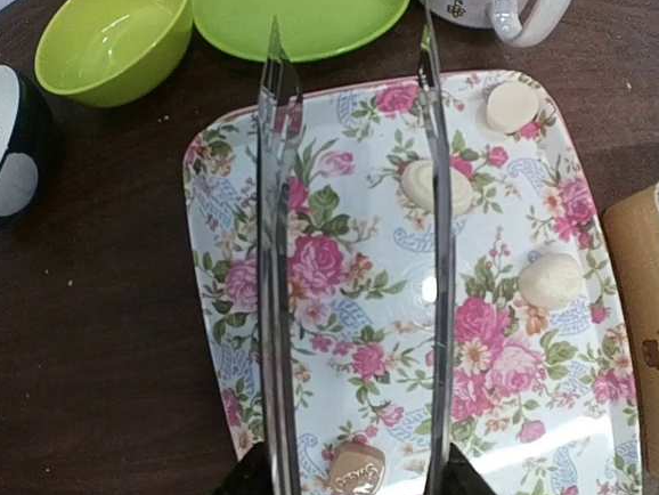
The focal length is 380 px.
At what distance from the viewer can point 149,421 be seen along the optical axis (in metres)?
0.187

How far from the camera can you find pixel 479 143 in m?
0.201

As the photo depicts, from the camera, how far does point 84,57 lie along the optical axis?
217 mm

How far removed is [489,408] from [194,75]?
10.48 inches

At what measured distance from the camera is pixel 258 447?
0.286ft

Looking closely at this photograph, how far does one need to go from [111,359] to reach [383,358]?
0.156 metres

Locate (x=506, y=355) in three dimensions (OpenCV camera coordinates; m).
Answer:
(0.091, 0.055, 0.178)

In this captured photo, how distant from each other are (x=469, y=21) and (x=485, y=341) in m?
0.200

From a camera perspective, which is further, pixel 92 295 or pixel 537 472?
pixel 92 295

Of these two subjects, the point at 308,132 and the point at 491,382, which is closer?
the point at 491,382

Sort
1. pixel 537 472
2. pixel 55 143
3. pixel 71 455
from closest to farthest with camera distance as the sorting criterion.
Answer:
1. pixel 537 472
2. pixel 71 455
3. pixel 55 143

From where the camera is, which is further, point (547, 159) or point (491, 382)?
point (547, 159)

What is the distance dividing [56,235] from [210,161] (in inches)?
4.78

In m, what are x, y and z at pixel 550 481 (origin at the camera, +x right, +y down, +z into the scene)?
(0.122, 0.131, 0.162)

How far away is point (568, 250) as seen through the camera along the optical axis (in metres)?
0.187

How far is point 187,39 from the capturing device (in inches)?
8.15

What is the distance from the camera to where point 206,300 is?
180mm

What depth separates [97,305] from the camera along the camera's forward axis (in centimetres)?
20.2

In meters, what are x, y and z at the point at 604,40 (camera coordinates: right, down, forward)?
(0.217, -0.169, 0.222)

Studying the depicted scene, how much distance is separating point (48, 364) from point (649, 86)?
0.481 metres

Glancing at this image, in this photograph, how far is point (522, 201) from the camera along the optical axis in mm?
194

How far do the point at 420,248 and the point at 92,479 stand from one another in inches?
9.64

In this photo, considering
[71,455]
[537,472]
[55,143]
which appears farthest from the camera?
[55,143]
